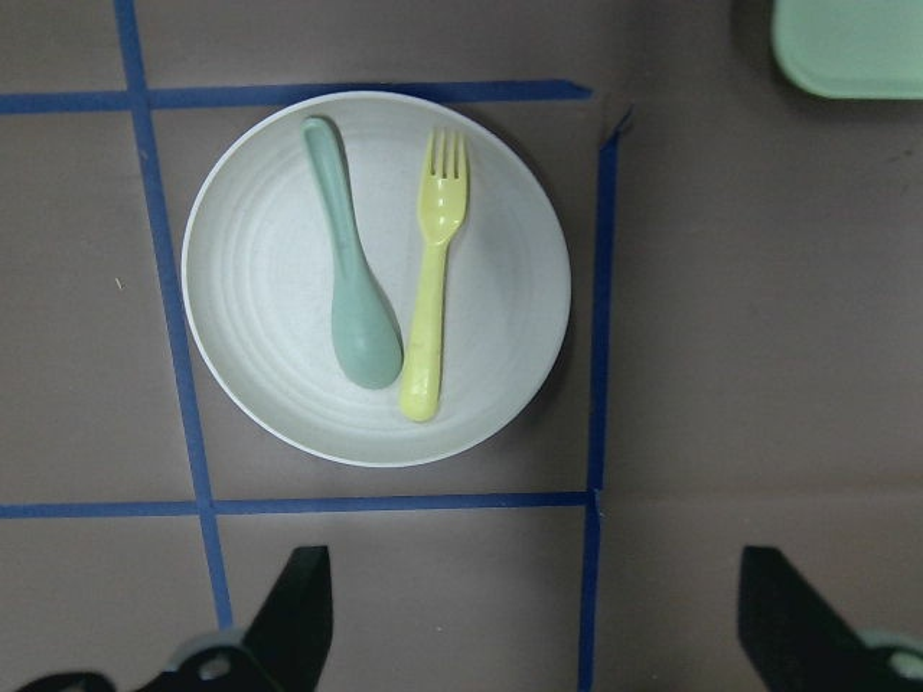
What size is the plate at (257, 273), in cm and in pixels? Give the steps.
True size ≈ 21.2 cm
Edges: (189, 217), (561, 341)
Apparent size = sqrt((561 - 189)^2 + (341 - 217)^2) = 392 px
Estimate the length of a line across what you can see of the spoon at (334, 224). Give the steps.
True size ≈ 15.7 cm
Edges: (305, 118), (379, 388)
Apparent size = sqrt((379 - 305)^2 + (388 - 118)^2) = 280 px
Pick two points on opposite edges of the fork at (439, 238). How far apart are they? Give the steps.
True size ≈ 16.7 cm
Edges: (422, 422), (449, 132)
Apparent size = sqrt((449 - 422)^2 + (422 - 132)^2) = 291 px
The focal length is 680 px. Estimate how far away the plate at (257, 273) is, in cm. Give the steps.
Distance = focal length * true size / apparent size = 680 * 21.2 / 392 = 36.8 cm
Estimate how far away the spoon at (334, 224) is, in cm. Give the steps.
Distance = focal length * true size / apparent size = 680 * 15.7 / 280 = 38.1 cm
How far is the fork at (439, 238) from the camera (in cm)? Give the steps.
Distance = focal length * true size / apparent size = 680 * 16.7 / 291 = 39.0 cm
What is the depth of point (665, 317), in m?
0.399
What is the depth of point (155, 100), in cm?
35.5
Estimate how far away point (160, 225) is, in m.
0.378
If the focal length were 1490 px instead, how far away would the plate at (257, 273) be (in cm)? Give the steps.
Distance = focal length * true size / apparent size = 1490 * 21.2 / 392 = 80.6 cm
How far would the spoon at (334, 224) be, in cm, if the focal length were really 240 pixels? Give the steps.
Distance = focal length * true size / apparent size = 240 * 15.7 / 280 = 13.5 cm
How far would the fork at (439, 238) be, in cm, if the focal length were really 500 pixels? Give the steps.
Distance = focal length * true size / apparent size = 500 * 16.7 / 291 = 28.7 cm
